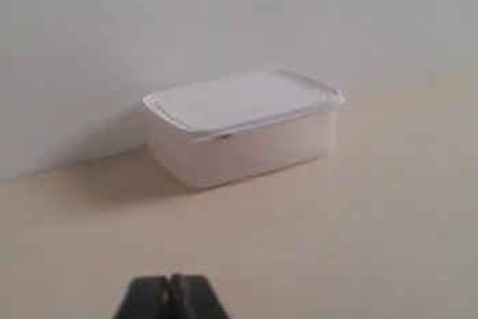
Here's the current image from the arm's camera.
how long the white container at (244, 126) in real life 7.7 in
